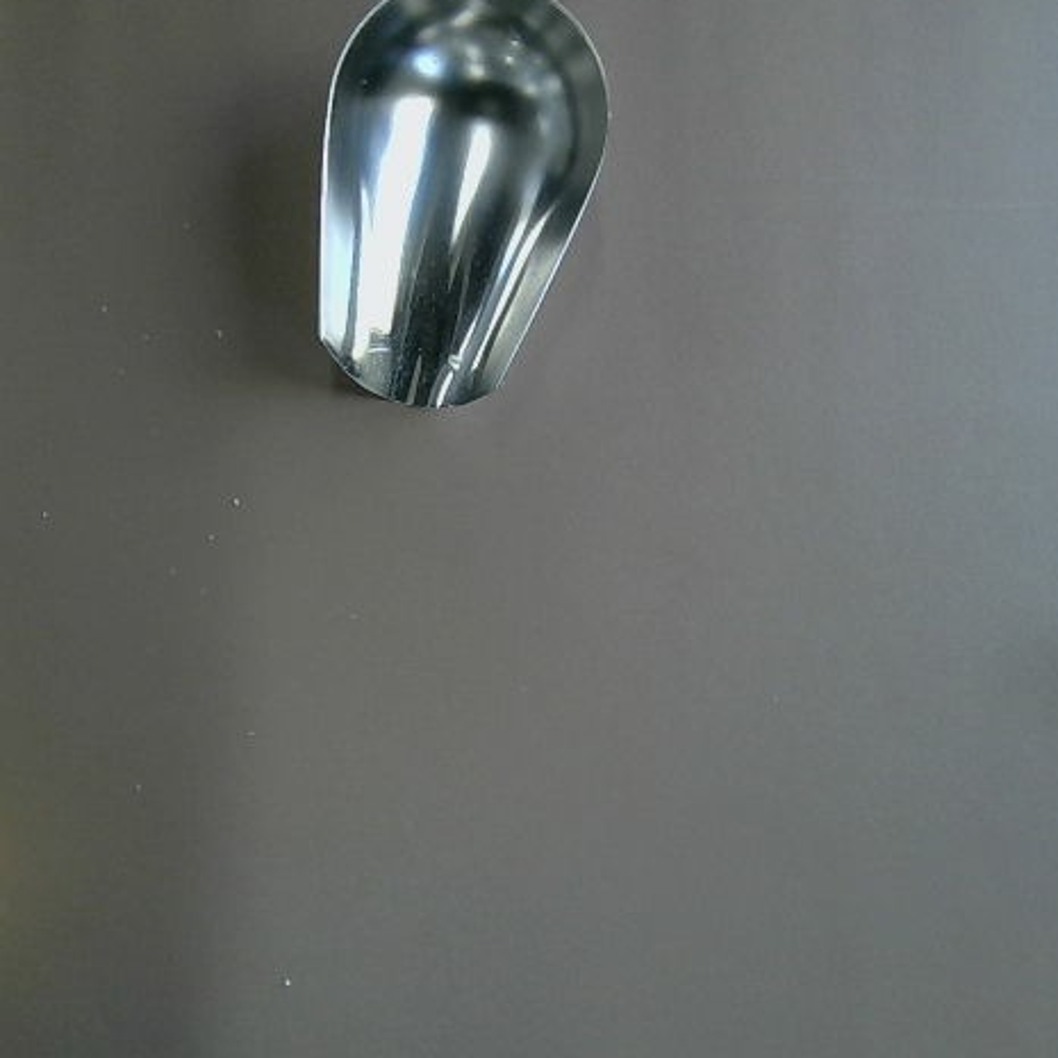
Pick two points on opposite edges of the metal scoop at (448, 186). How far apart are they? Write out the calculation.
Actual span ≈ 9.5 cm
Endpoints: (322, 184), (592, 190)
Apparent span = √((592 - 322)² + (190 - 184)²) = 270 px
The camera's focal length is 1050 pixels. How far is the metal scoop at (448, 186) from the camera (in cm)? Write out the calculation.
Distance = focal length · actual span / apparent span = 1050 · 9.5 / 270 = 36.9 cm
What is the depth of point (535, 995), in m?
0.397
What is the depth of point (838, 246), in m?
0.408
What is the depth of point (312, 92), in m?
0.398
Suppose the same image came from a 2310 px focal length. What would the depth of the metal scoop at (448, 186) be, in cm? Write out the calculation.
Distance = focal length · actual span / apparent span = 2310 · 9.5 / 270 = 81.3 cm
